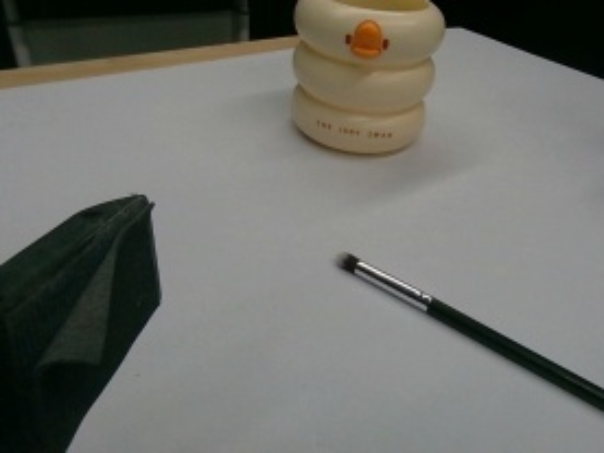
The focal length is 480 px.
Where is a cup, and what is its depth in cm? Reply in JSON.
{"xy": [368, 25], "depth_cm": 28.6}
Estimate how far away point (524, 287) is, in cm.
24.8
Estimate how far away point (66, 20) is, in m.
1.518
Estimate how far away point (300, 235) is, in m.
0.263
